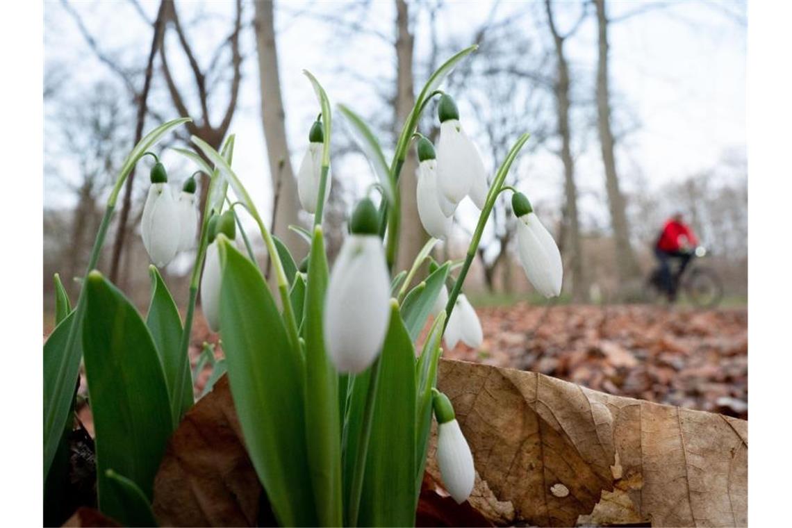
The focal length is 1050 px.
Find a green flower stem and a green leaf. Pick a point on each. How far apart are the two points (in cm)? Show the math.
Green flower stem: pixel (482, 224), depth ~ 20.3 cm
Green leaf: pixel (426, 395), depth ~ 20.4 cm
Offset across the image ~ 3.5 cm
Depth offset = 20.4 - 20.3 = 0.1 cm
Straight-line distance = sqrt(offset across the image**2 + depth offset**2) = sqrt(3.5**2 + 0.1**2) = 3.5 cm
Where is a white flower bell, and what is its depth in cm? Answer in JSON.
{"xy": [357, 296], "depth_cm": 15.7}
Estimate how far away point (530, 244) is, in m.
0.206
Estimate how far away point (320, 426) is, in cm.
18.1
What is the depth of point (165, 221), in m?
0.208
